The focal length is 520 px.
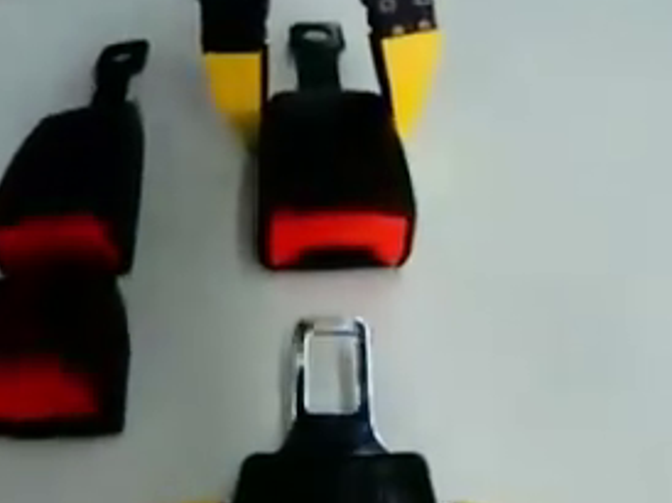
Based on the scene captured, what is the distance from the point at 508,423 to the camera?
0.15 metres

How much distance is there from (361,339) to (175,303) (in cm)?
6.3

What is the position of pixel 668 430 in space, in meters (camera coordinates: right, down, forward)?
(0.118, 0.061, 0.147)

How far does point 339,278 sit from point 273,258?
0.02 meters

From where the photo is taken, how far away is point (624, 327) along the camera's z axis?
0.17 metres

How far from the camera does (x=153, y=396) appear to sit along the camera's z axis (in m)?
0.15

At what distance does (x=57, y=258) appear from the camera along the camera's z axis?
15.4cm

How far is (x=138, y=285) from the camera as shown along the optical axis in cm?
16.9

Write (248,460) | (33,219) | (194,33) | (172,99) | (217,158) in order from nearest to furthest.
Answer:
(248,460)
(33,219)
(217,158)
(172,99)
(194,33)

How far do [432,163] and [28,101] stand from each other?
8.09 inches

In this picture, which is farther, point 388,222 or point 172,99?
point 172,99

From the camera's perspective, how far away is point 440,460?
0.14 m

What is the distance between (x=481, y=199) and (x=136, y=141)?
0.452 ft

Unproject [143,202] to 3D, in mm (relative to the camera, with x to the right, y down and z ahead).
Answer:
(-74, -20, 190)

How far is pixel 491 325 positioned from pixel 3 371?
0.15 metres

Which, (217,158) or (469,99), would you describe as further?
(469,99)

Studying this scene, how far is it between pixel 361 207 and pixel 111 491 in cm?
11.3

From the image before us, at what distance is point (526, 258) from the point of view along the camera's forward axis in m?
0.19

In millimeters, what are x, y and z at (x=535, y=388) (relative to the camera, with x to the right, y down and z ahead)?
(65, 44, 156)

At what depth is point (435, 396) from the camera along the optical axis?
0.15m

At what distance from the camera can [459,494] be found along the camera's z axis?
0.14 m

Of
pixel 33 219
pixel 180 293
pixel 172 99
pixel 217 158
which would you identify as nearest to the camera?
pixel 33 219

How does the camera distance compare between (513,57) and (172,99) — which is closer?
(172,99)
